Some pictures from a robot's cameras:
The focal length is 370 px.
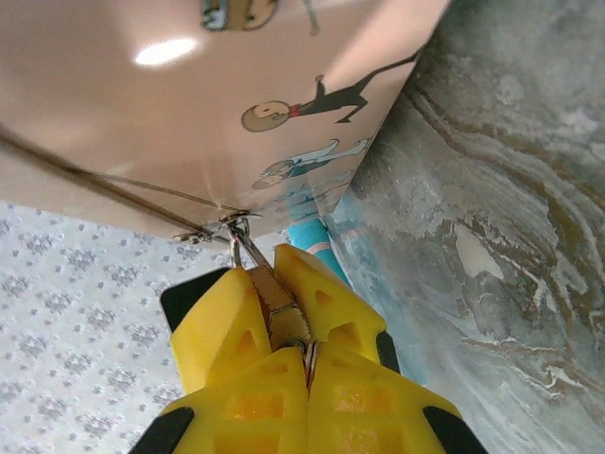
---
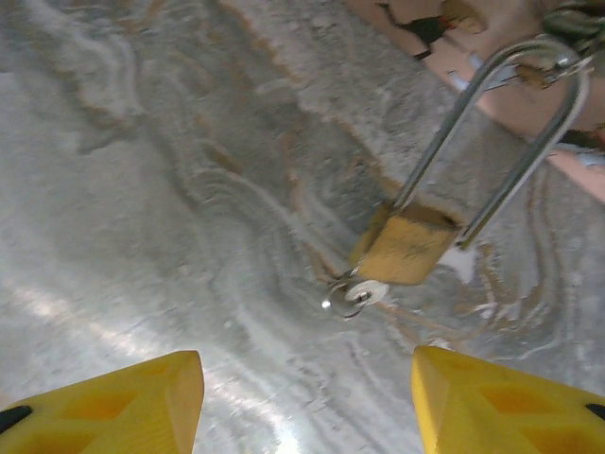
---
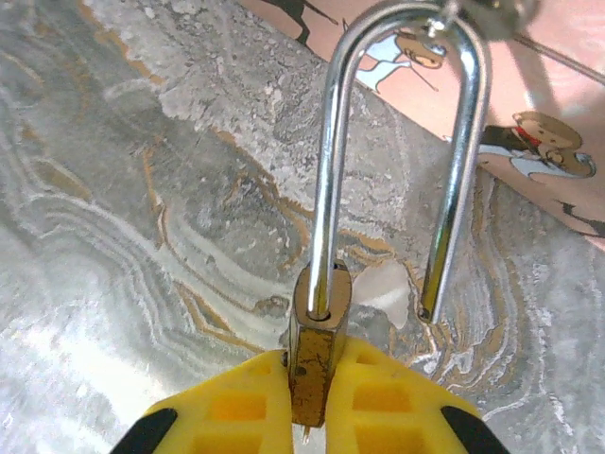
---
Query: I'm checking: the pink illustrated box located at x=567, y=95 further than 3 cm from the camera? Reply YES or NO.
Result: YES
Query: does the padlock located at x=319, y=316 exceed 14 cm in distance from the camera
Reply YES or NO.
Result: NO
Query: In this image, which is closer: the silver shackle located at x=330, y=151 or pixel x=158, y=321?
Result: Should be the silver shackle located at x=330, y=151.
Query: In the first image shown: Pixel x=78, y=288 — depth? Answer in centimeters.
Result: I'd say 67.6 cm.
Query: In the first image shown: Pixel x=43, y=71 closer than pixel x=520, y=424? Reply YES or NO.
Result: YES
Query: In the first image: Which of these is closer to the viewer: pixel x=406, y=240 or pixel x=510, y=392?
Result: It's pixel x=510, y=392.
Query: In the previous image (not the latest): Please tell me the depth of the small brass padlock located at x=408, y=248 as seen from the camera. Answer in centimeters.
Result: 11.6 cm.
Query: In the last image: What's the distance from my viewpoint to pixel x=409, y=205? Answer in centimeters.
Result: The camera is 11.1 cm from pixel x=409, y=205.
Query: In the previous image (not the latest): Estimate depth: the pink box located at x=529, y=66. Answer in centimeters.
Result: Its depth is about 9.8 cm.
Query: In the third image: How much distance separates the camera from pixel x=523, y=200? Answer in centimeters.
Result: About 11.7 cm from the camera.
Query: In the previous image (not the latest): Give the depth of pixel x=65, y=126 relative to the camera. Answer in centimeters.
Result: About 11.2 cm from the camera.
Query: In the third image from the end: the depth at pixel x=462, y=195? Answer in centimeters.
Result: Roughly 10.2 cm.
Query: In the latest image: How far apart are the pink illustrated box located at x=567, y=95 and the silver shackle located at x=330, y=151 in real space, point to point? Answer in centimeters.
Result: Somewhere around 4.3 cm.
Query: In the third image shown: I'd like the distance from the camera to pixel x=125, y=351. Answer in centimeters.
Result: Roughly 10.1 cm.
